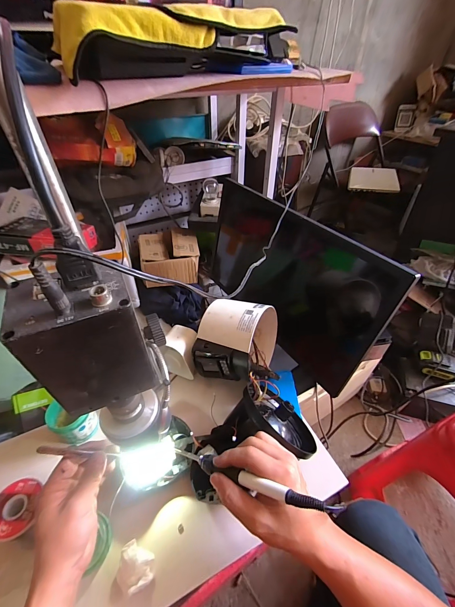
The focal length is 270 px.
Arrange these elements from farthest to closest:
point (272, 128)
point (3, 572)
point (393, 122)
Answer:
1. point (393, 122)
2. point (272, 128)
3. point (3, 572)

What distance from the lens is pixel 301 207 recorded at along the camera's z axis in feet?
5.837

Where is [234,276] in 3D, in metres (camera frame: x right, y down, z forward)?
(0.028, -0.111, 1.106)

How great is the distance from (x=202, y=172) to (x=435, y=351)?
3.440 ft

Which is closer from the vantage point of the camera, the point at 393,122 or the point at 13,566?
the point at 13,566

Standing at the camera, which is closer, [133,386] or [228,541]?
[133,386]

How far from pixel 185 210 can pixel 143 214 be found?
0.208 meters

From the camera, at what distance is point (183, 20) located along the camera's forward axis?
42.8 cm

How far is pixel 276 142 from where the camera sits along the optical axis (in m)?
0.902

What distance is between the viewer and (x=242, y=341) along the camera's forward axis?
0.436 m

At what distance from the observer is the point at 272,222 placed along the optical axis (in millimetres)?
1123

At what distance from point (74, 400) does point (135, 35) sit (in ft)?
1.692

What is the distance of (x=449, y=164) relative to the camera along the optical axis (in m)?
1.033

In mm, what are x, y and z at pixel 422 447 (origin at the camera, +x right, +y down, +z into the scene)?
(383, 283, 534)

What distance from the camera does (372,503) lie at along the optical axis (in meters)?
0.412

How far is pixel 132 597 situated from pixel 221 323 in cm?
36.2

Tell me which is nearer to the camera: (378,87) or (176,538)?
(176,538)

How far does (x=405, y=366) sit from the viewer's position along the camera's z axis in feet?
3.052

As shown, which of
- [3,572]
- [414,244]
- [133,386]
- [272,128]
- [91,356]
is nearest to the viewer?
[91,356]

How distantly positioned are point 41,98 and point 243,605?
1.087 m

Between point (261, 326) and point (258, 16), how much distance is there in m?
0.578

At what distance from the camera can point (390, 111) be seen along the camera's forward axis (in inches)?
68.85

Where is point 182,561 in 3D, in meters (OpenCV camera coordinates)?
(-0.059, 0.334, 0.352)
